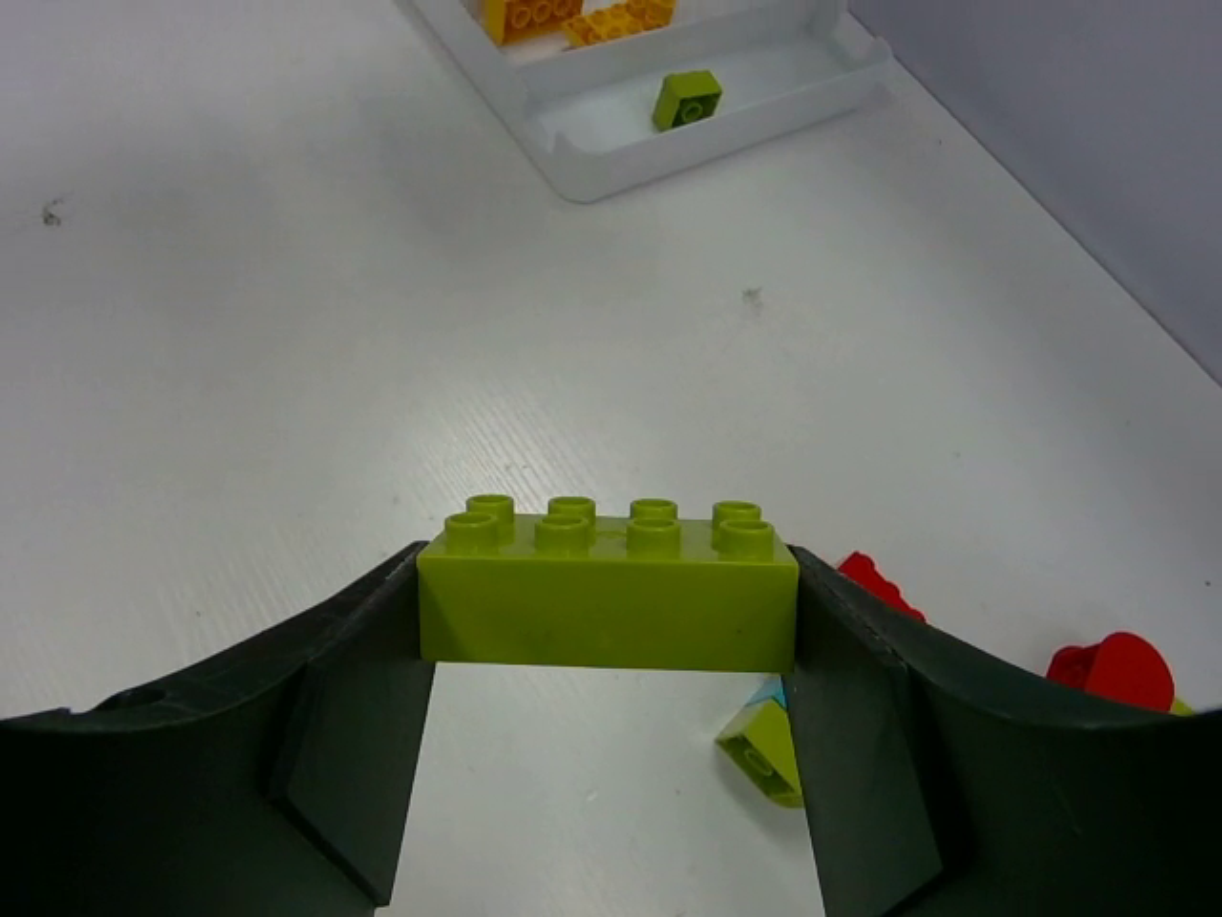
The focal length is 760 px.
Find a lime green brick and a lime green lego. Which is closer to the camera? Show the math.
Lime green brick: pixel (757, 740), depth ~ 28.5 cm
Lime green lego: pixel (566, 587), depth ~ 12.5 cm
Depths: 12.5 < 28.5
Closer: lime green lego
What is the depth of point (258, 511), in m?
0.32
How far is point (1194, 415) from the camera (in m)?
0.46
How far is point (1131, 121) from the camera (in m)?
0.48
